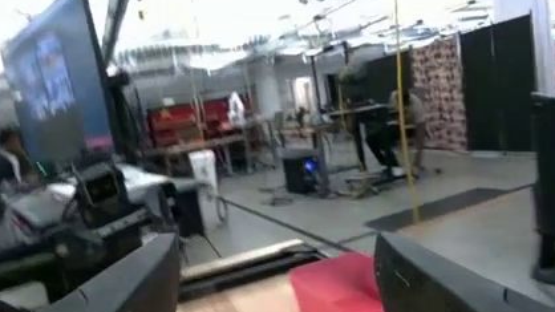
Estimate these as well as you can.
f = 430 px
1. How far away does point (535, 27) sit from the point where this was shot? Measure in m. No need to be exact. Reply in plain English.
The z-distance from the camera to point (535, 27) is 4.95 metres.
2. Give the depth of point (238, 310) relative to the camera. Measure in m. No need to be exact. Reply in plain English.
The camera sees point (238, 310) at a depth of 0.69 metres.
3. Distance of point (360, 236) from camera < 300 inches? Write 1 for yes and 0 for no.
1
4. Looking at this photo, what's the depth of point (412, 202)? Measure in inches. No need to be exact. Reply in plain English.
Along the camera's viewing axis, point (412, 202) is 173 inches out.
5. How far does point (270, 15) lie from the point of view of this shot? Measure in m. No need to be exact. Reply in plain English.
The distance from the camera to point (270, 15) is 5.58 metres.
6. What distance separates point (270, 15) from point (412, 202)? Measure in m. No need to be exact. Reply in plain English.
The real-world distance between point (270, 15) and point (412, 202) is approximately 2.91 metres.
